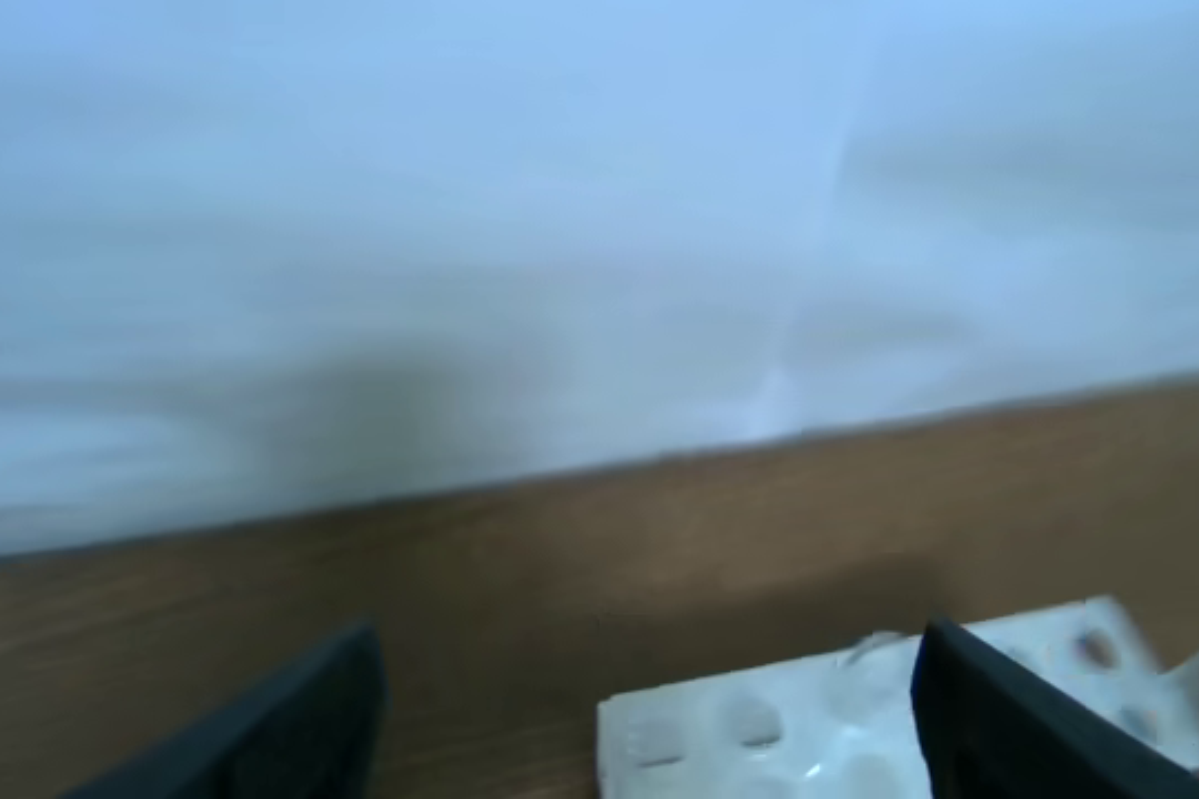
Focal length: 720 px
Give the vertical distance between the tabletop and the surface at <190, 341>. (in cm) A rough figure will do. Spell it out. twelve centimetres
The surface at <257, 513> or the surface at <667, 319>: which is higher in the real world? the surface at <667, 319>
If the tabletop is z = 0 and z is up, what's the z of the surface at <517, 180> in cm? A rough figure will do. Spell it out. seventeen centimetres
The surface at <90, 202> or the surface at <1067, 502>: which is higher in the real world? the surface at <90, 202>
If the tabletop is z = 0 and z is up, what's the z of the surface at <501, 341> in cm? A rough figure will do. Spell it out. ten centimetres
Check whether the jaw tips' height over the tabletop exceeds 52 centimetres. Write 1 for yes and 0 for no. 0
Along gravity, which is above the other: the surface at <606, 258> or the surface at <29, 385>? the surface at <606, 258>
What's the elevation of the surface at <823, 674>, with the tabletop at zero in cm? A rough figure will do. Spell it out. nine centimetres
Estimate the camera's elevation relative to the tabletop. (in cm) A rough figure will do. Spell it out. thirty-one centimetres
